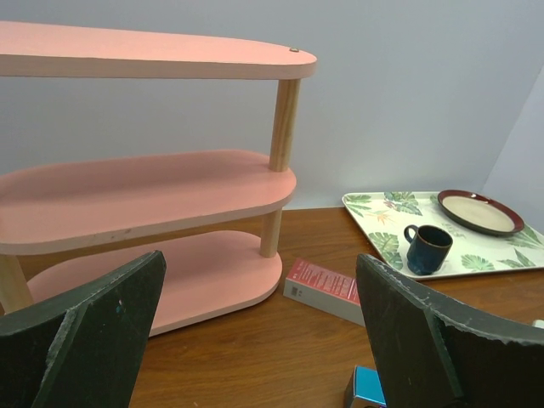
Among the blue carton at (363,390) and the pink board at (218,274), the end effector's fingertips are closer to the blue carton.
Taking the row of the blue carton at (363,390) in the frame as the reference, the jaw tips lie above it.
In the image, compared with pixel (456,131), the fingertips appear lower.
